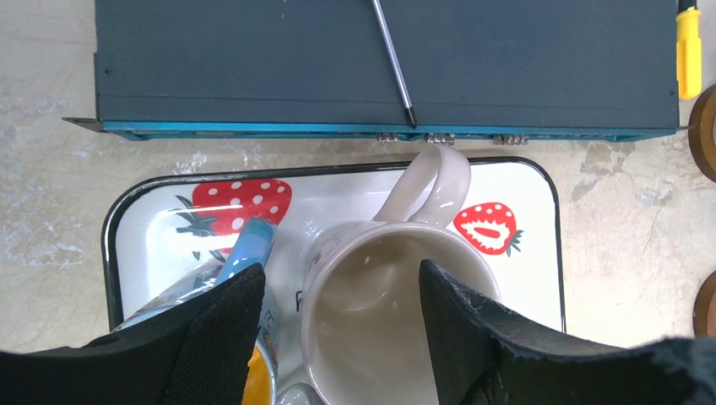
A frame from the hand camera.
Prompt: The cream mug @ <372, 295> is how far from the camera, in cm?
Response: Looks like 27.8 cm.

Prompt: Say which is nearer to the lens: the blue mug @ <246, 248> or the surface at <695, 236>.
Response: The closer one is the blue mug @ <246, 248>.

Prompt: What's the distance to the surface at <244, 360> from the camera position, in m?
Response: Somewhere near 0.118 m.

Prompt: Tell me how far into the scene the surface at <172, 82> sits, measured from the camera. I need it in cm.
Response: 22.5 cm from the camera.

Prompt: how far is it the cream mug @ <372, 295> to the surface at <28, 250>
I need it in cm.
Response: My estimate is 24.2 cm.

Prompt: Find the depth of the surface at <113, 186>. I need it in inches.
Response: I'd say 10.1 in.

